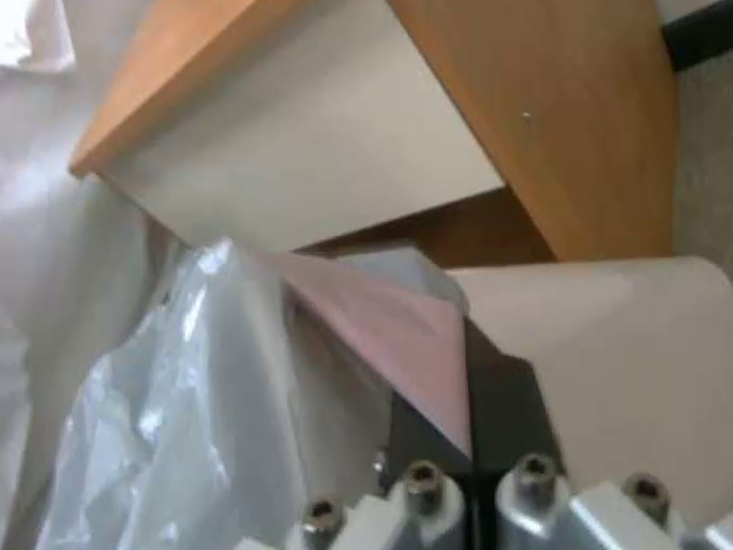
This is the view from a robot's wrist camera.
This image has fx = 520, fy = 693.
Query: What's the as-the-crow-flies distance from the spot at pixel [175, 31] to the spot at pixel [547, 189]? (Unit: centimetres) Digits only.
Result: 28.3
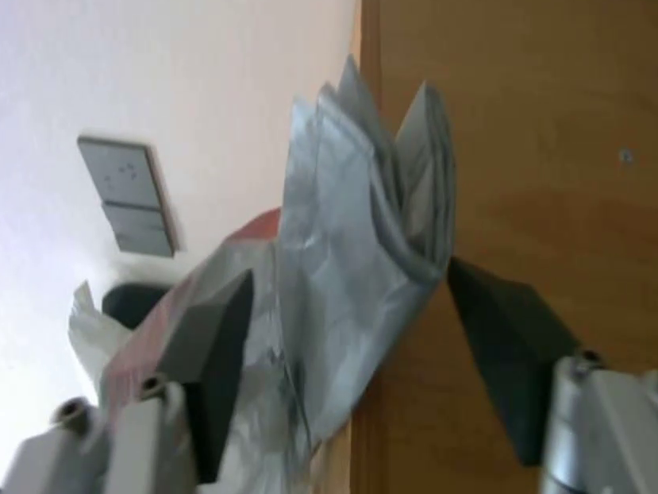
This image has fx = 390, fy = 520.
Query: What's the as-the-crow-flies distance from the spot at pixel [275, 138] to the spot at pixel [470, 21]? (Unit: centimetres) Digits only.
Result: 24.8
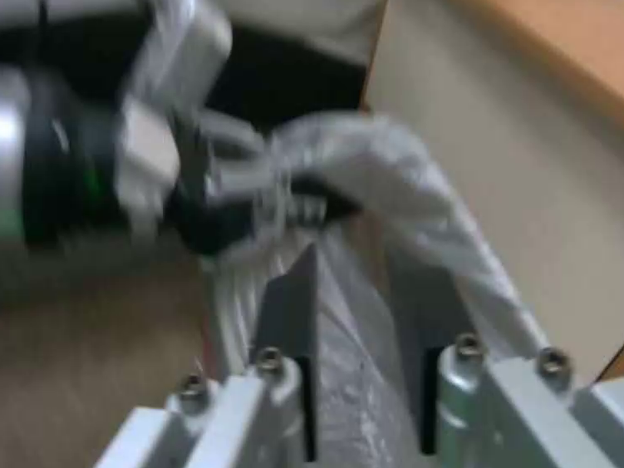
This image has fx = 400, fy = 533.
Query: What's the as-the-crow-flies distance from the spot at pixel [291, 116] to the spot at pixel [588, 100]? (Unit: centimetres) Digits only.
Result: 40.9
